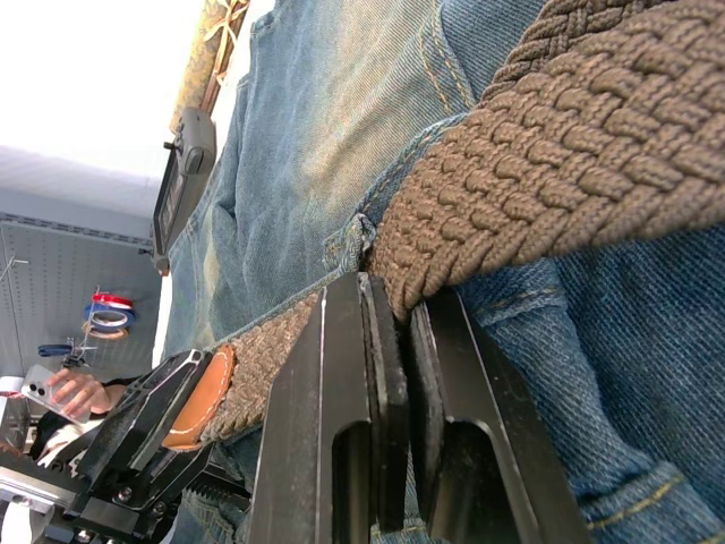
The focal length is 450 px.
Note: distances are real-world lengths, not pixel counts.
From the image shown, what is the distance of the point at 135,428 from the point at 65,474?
0.038m

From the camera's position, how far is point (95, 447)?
0.566 ft

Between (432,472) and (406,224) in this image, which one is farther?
(406,224)

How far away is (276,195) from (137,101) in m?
0.616

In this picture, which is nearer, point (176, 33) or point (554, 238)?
point (554, 238)

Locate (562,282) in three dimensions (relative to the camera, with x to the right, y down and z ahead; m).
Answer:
(0.040, 0.004, 0.088)

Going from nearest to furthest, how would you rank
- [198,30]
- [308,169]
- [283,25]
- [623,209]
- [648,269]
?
1. [623,209]
2. [648,269]
3. [308,169]
4. [283,25]
5. [198,30]

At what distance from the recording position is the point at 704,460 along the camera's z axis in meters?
0.072

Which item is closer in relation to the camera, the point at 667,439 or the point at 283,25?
the point at 667,439

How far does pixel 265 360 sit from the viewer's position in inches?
5.44

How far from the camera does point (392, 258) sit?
3.51 inches

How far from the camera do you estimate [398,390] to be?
6.3 centimetres

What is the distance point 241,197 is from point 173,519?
0.648 ft

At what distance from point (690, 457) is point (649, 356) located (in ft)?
0.057

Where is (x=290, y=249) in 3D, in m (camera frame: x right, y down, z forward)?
(-0.037, -0.007, 0.228)

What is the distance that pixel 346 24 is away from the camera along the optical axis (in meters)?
0.231

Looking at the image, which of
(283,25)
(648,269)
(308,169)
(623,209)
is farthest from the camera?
(283,25)

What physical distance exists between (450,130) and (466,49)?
0.207 ft

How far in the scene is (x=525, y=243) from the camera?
0.224ft

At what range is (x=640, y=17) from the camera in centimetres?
7.1

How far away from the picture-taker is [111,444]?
0.163 meters

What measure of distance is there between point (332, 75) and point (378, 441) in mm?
214

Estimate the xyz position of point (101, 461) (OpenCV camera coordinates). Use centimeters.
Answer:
(-9.7, 7.4, 16.3)
